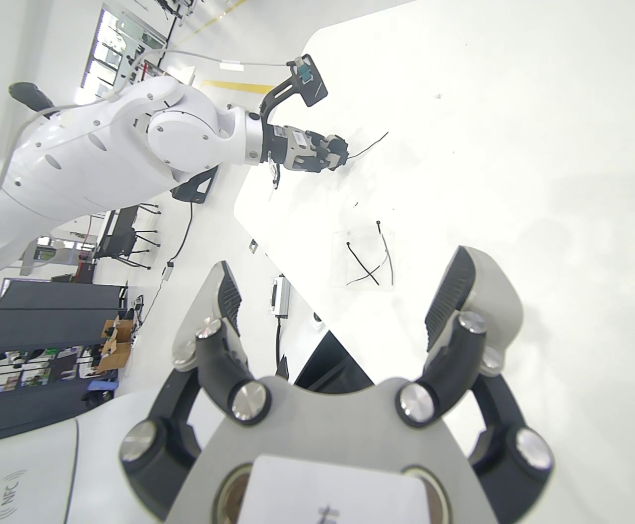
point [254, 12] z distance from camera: 309.9 centimeters
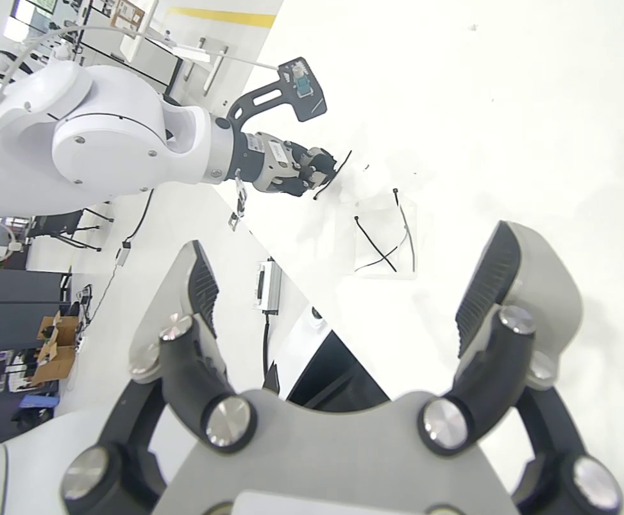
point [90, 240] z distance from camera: 445.0 centimeters
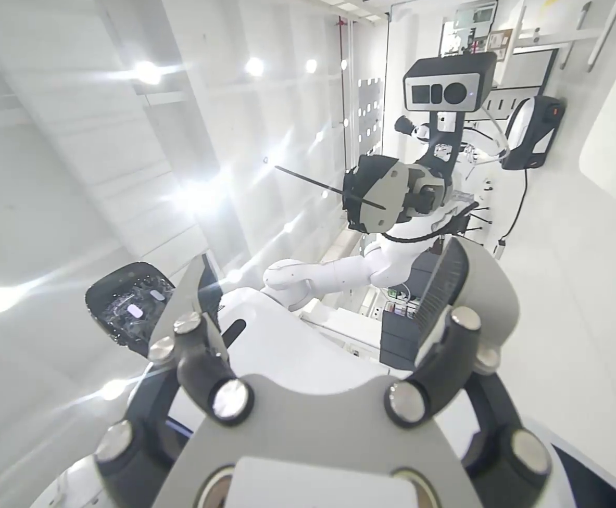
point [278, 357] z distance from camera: 40.6 centimeters
